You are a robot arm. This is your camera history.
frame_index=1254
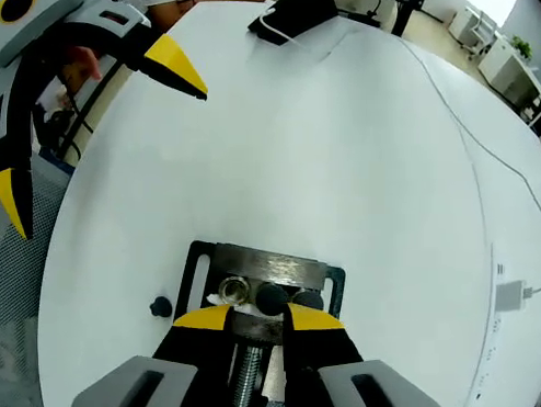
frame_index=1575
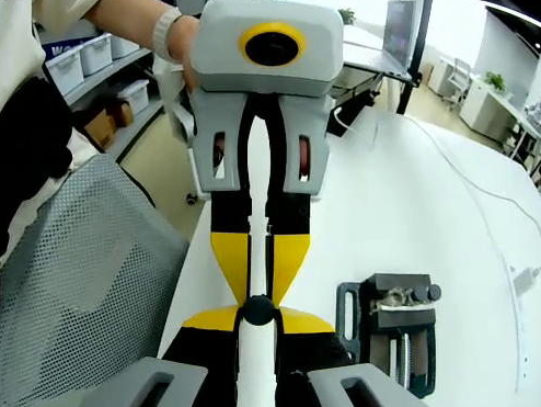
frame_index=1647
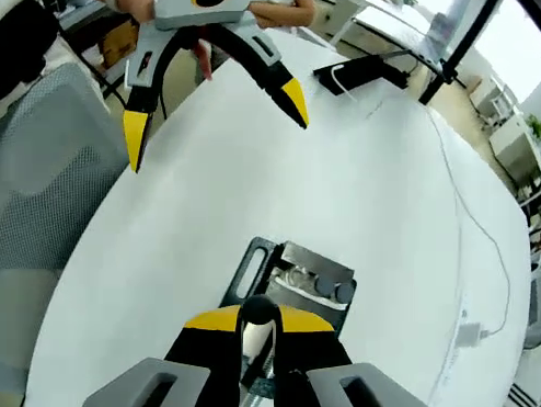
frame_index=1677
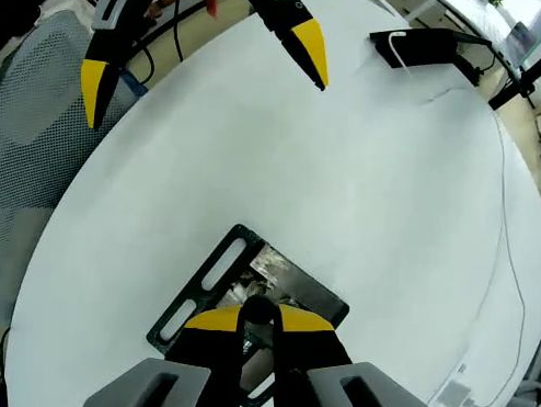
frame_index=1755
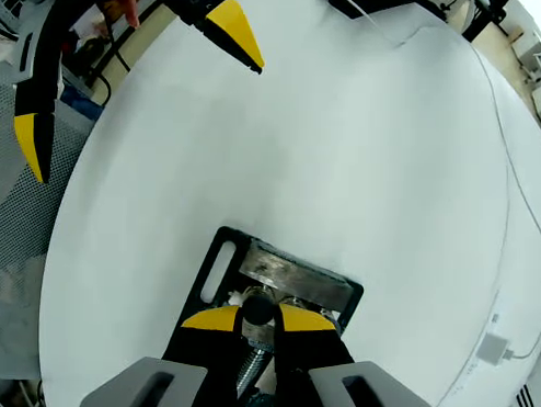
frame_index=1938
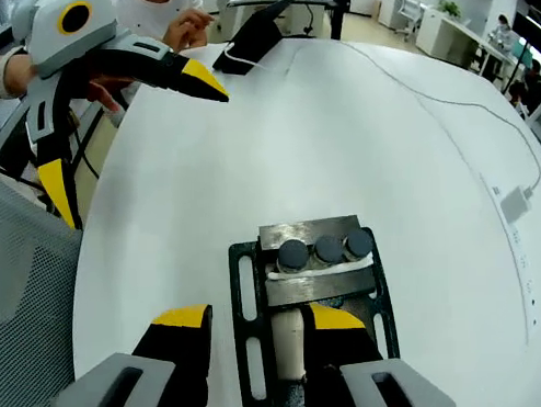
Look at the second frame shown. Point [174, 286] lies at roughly 26.9 cm from the camera.
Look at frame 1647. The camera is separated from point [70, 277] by 18.4 cm.
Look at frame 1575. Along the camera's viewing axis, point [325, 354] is 6.8 cm out.
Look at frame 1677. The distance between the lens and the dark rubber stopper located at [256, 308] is 11.4 cm.
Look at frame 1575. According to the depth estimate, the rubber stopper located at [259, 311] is 11.5 cm from the camera.
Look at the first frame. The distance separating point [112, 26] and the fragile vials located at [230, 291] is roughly 19.1 cm.
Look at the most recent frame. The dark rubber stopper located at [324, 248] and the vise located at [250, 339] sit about 9.8 cm from each other.
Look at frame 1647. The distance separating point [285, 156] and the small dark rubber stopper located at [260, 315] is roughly 23.3 cm.
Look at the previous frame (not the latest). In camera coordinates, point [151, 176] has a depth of 19.1 cm.
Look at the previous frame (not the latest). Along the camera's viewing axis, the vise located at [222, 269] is 18.3 cm out.
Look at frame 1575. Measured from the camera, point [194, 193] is 127.3 cm away.
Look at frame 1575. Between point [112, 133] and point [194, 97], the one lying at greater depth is point [112, 133].
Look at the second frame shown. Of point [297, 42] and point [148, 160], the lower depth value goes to point [297, 42].
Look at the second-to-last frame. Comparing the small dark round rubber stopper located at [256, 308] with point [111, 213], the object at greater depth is point [111, 213].
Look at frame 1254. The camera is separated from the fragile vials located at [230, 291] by 14.1 cm.
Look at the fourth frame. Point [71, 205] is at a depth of 19.2 cm.
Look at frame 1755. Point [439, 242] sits 19.9 cm from the camera.
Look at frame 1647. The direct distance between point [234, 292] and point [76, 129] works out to 26.1 cm.
